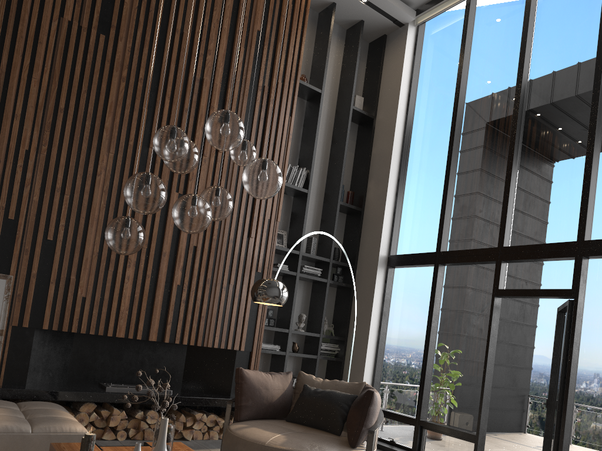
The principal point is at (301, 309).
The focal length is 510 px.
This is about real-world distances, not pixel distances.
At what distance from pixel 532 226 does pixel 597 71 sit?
1.56 m

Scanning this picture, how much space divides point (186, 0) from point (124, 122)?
1.58m

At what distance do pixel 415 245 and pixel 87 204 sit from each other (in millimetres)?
3994

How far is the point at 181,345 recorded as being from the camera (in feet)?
20.0

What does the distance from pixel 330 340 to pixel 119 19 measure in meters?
4.63

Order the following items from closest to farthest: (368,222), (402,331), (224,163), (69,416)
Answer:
1. (69,416)
2. (224,163)
3. (402,331)
4. (368,222)

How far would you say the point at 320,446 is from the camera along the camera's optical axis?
4.17 m

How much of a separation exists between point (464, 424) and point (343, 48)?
5.44m

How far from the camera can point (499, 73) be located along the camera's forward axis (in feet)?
19.9

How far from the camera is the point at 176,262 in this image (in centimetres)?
555

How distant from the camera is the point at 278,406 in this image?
508 centimetres

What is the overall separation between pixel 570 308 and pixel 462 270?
4.58 ft

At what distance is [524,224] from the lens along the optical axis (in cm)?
552

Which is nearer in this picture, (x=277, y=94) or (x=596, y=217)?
(x=596, y=217)

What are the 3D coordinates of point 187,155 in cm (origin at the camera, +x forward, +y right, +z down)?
(328, -72, -98)

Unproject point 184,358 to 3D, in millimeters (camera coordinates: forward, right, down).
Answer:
(6126, -1389, 588)

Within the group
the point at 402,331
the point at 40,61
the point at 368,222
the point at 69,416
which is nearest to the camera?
the point at 69,416

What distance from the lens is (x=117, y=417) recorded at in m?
5.07

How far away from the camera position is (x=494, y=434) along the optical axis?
9.25 metres

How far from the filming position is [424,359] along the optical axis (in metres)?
6.23

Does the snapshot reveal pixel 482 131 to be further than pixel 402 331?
No

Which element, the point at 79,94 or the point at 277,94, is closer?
the point at 79,94

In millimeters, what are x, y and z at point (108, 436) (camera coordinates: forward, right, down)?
(5026, -1881, 1240)
